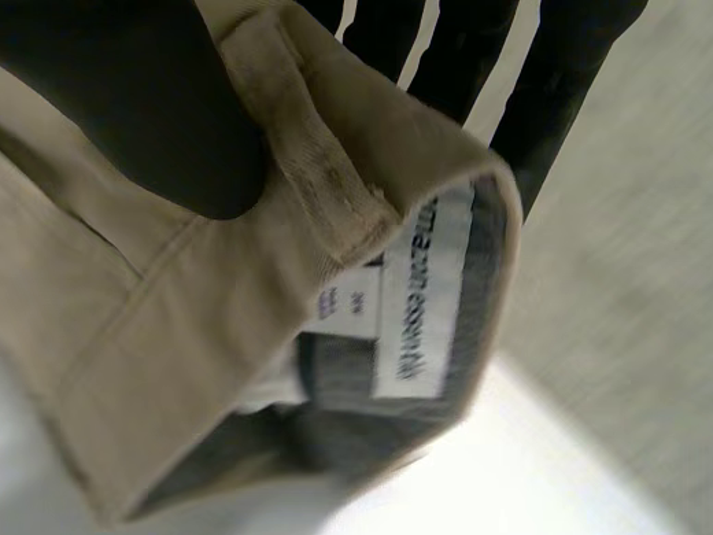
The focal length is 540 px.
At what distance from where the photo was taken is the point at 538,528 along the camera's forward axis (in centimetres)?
45.0

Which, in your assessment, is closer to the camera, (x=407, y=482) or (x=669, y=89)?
(x=407, y=482)

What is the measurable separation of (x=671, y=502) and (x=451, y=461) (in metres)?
0.40

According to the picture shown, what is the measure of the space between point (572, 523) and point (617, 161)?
381 millimetres

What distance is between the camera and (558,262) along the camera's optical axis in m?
0.66

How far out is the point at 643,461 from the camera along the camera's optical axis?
66.9 centimetres

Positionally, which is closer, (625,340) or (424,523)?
(424,523)

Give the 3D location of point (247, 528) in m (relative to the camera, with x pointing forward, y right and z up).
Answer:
(0.262, -0.053, -0.126)

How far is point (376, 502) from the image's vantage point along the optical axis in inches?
13.28

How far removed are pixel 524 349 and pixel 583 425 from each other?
0.11 metres

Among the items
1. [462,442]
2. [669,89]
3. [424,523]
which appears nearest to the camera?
[424,523]

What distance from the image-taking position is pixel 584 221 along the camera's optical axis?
64.4 cm

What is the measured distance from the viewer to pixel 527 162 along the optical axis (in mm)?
132

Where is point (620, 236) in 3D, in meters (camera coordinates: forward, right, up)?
(0.635, 0.301, 0.036)

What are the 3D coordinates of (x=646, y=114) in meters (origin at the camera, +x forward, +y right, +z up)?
(0.604, 0.318, 0.168)

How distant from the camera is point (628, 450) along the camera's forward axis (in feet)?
2.21

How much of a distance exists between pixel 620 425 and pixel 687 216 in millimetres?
257

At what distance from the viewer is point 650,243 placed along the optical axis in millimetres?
625

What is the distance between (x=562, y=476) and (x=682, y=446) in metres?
0.19

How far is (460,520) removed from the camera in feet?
1.26

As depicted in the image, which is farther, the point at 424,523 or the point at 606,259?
the point at 606,259

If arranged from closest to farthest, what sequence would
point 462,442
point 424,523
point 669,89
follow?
point 424,523, point 462,442, point 669,89

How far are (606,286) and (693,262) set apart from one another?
0.09m
